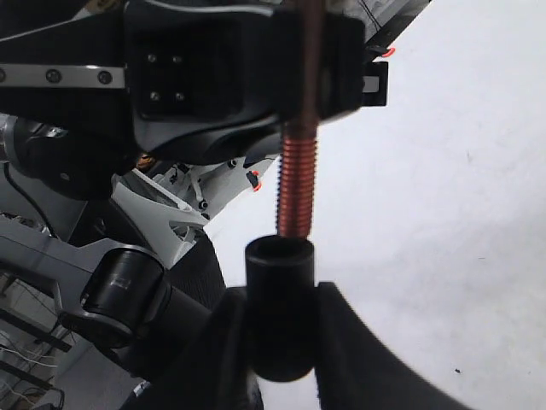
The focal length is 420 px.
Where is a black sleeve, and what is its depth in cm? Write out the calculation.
Location: (280, 307)
Endpoints: (280, 236), (280, 382)
Span in pixels = 382 − 236 = 146 px
True span ≈ 3.6 cm
Depth = focal length × true span ÷ span in pixels = 420 × 3.6 ÷ 146 = 10.4 cm
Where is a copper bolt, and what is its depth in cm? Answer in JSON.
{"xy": [296, 193], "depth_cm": 10.7}
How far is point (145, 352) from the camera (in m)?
0.45
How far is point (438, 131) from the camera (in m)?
0.49
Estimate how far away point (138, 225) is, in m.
1.16
